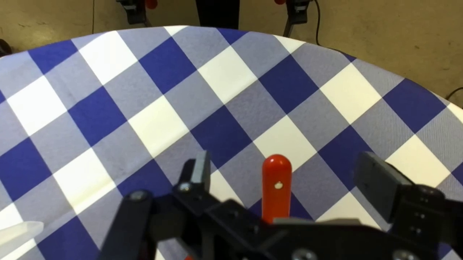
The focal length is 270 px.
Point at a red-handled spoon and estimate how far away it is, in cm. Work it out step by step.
Position in the image: (277, 191)
Edges: (262, 188), (291, 188)
Span in the image = 291 - 262 = 29 px
True span: about 1.7 cm
Distance from the camera = focal length * true span / span in the image = 270 * 1.7 / 29 = 15.8 cm
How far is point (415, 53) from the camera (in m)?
1.047
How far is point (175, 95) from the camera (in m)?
0.252
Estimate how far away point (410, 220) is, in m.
0.089
